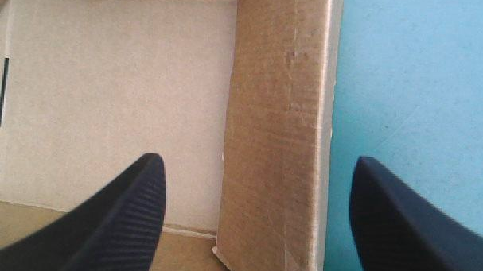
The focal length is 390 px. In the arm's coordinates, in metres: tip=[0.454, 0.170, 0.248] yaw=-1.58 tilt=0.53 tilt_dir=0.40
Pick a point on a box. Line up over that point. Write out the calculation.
Box: pixel (183, 46)
Spot straight below the gripper: (305, 151)
Gap right in the image ≈ -0.092 m
Gap up in the image ≈ 0.077 m
Image right, in the arm's axes = (cos(yaw), sin(yaw)) = (cos(-1.58), sin(-1.58)) = (-0.009, -1.000)
Image up, in the arm's axes = (-sin(yaw), cos(yaw)) = (1.000, -0.009)
Move = gap right × image right + gap up × image up = -0.092 × (-0.009, -1.000) + 0.077 × (1.000, -0.009) = (0.078, 0.091) m
Goal = tip + move = (0.454, 0.170) + (0.078, 0.091) = (0.532, 0.261) m
Length of the move = √(0.078² + 0.091²) = 0.120 m
Lined up before moving (within 0.02 m)? 0.120 ≥ 0.02, so no
